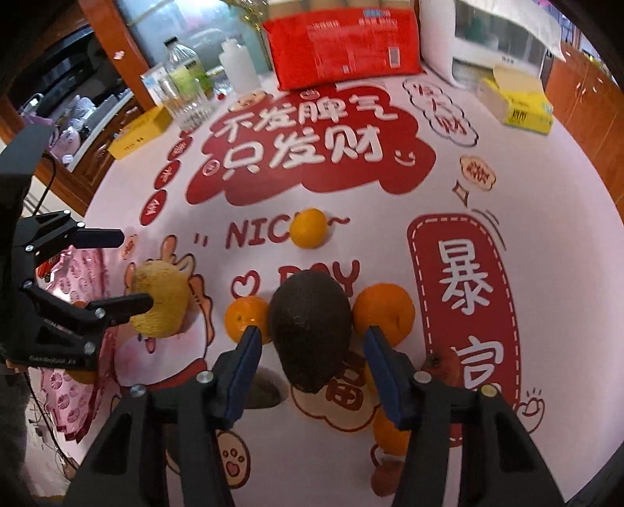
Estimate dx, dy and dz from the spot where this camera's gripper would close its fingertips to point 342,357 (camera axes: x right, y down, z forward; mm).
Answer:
(18, 22, 19)

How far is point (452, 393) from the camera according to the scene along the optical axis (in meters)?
0.062

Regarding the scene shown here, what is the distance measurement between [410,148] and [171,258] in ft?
1.014

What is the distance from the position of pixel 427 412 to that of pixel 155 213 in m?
0.362

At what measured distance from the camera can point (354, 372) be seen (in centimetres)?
16.6

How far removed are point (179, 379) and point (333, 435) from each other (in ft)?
0.488

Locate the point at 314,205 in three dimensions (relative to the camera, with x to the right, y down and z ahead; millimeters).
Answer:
(1, -63, 231)

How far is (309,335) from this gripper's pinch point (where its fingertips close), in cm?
0.7

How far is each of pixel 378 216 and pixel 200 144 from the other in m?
0.317

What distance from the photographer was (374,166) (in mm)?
240

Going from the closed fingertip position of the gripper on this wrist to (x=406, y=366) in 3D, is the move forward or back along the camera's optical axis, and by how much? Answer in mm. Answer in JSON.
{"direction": "back", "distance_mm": 52}

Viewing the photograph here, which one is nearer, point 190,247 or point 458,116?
point 190,247

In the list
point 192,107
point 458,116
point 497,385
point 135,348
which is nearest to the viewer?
point 497,385

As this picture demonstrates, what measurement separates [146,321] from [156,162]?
0.340m

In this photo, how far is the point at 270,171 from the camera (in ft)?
0.861

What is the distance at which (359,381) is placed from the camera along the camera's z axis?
0.163 metres

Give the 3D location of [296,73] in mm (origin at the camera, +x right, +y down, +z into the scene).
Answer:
(-29, -335, 308)

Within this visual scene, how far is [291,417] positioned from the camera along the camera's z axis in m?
0.160

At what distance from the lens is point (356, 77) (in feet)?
1.066

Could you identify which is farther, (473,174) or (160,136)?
(160,136)

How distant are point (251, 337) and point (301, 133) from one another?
0.277 m

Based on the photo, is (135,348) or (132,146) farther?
(132,146)

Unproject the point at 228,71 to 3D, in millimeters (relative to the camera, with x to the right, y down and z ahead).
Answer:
(-174, -406, 342)

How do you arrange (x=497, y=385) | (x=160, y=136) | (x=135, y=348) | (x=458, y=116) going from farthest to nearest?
(x=160, y=136) > (x=458, y=116) > (x=135, y=348) > (x=497, y=385)

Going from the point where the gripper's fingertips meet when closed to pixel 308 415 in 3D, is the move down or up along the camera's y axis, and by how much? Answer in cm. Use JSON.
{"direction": "down", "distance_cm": 7.6}

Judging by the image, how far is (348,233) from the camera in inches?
8.36

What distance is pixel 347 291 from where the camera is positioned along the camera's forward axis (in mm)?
192
